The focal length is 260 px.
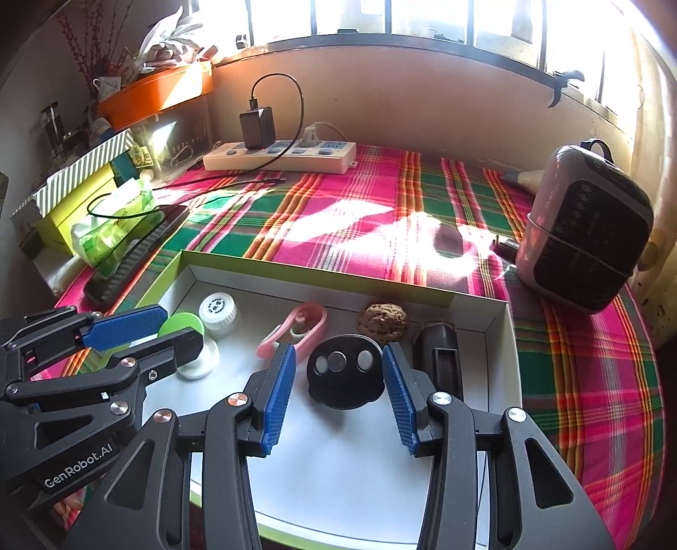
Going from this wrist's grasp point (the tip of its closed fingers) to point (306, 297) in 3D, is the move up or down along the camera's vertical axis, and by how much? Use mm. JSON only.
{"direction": "up", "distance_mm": 27}

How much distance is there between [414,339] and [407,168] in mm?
288

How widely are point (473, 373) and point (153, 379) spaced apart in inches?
7.01

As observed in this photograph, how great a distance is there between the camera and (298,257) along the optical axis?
0.22 m

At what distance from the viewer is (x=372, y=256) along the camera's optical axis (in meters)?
0.22

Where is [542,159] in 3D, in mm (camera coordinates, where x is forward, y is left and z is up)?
(324, -378, 229)

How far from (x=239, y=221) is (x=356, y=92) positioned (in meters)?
0.33

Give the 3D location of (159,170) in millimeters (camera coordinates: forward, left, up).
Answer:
(396, 352, 226)

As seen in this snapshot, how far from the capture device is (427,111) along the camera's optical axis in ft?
1.19

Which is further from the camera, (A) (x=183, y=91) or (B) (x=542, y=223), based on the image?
(A) (x=183, y=91)

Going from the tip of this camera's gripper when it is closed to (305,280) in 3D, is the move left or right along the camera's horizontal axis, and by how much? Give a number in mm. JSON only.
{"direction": "left", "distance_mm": 21}

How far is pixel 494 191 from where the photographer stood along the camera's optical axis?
0.32 meters

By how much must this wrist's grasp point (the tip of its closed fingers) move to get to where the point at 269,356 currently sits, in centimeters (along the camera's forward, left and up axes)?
(2.0, 4.1, -0.7)

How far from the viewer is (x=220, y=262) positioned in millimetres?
179

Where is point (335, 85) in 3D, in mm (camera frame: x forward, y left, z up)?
(374, 2, 362)

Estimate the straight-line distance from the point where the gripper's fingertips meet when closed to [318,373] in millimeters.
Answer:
14

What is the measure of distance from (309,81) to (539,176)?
0.43 meters

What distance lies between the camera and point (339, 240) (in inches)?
9.20

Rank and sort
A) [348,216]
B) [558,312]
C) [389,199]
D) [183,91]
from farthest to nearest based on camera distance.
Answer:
1. [183,91]
2. [389,199]
3. [348,216]
4. [558,312]

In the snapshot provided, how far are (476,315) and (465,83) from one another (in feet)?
1.32

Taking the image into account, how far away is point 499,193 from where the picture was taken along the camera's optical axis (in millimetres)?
311

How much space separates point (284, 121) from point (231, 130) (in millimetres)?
141

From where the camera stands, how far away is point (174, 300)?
0.593 feet

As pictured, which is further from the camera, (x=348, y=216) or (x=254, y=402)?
(x=348, y=216)

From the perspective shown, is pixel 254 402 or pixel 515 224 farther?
pixel 515 224

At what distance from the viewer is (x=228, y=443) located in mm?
57

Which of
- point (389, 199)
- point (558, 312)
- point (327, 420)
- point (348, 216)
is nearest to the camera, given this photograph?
point (327, 420)
